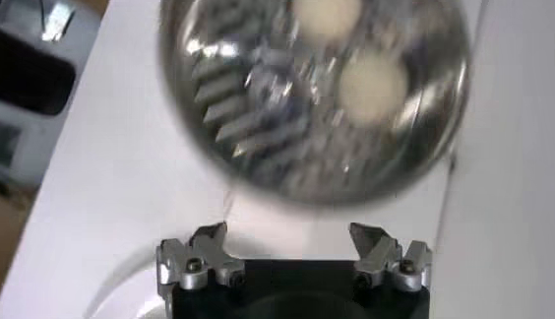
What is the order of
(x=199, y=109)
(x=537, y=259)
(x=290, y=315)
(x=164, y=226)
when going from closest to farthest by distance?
(x=290, y=315) → (x=199, y=109) → (x=164, y=226) → (x=537, y=259)

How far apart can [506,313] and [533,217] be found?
0.170 m

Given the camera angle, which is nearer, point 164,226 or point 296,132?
point 296,132

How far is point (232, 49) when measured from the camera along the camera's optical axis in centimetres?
34.0

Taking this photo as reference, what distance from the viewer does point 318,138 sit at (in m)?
0.351

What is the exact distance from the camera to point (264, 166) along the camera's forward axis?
339 mm

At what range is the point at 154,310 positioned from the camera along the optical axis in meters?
0.439

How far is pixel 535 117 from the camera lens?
58.6 centimetres

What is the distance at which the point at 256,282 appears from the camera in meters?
0.152

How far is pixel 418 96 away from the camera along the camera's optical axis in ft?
1.080

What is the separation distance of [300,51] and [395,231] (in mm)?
332

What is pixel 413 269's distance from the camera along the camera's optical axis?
154mm

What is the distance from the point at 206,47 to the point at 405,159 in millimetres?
227

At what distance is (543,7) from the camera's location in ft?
2.006

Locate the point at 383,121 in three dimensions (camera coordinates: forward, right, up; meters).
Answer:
(0.344, 0.111, 0.040)

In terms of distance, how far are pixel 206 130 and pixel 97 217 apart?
235mm

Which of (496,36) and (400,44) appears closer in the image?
(400,44)

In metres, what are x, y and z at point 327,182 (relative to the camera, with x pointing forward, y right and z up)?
(0.349, 0.053, -0.024)

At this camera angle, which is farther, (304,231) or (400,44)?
(304,231)

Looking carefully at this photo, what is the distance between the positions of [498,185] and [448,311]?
22.8 centimetres

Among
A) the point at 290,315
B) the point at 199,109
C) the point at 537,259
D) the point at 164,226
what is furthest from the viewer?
the point at 537,259

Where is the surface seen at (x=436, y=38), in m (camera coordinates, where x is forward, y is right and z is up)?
(0.321, 0.157, 0.119)

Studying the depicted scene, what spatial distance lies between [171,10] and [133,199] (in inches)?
11.02
